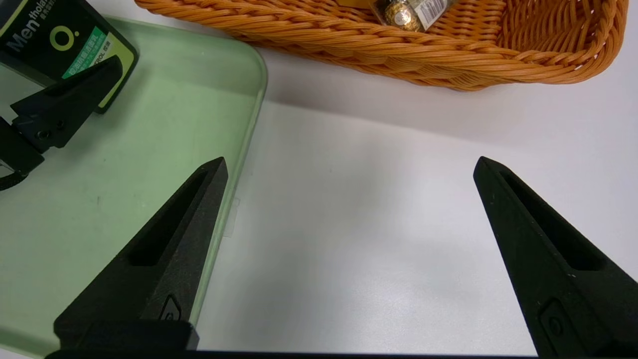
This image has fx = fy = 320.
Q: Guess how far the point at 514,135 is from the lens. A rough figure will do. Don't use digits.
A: ten inches
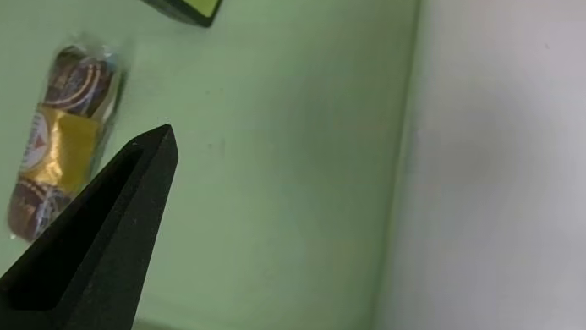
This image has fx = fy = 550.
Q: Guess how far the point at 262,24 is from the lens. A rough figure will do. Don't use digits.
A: thirteen inches
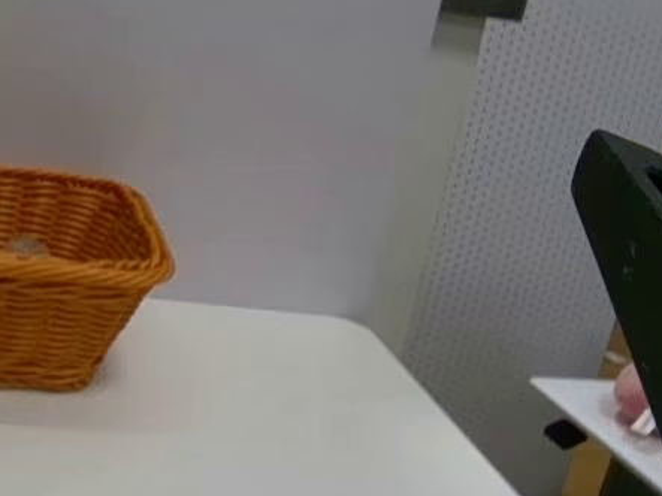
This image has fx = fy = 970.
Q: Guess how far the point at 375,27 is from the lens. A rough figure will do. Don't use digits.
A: twenty-seven inches
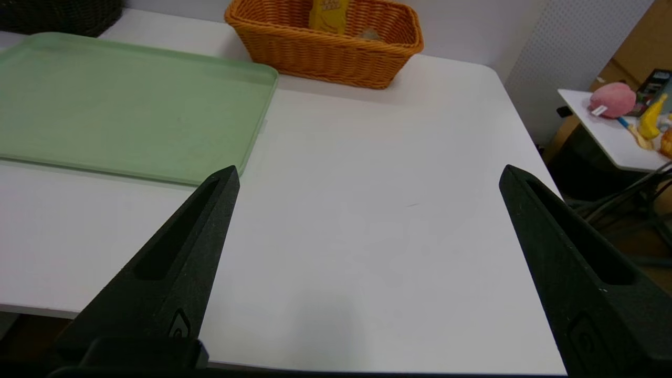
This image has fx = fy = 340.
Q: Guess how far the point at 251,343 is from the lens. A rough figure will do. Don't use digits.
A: ten inches
